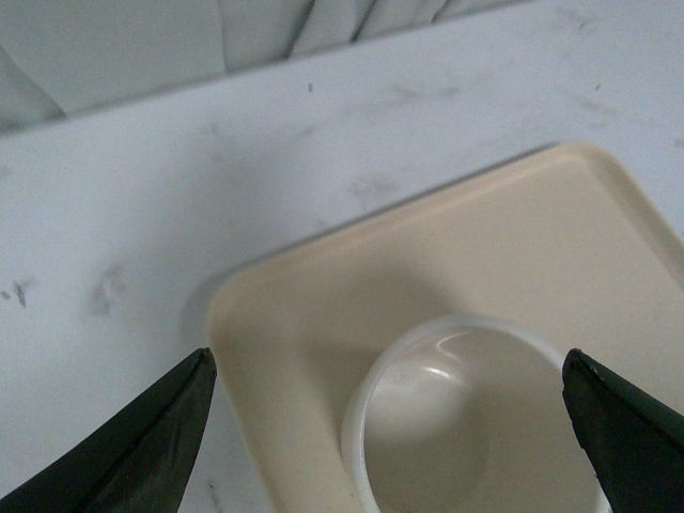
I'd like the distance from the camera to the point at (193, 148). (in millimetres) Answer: The range from the camera to the point at (193, 148) is 284 mm.
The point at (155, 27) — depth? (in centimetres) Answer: In this image, the depth of the point at (155, 27) is roughly 23.8 cm.
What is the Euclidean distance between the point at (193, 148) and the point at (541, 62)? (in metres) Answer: The segment joining the point at (193, 148) and the point at (541, 62) has a length of 0.286 m.
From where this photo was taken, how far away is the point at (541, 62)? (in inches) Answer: In this image, the depth of the point at (541, 62) is roughly 13.8 in.
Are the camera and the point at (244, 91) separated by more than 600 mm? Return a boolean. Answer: False
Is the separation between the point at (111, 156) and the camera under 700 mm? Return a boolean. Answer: True
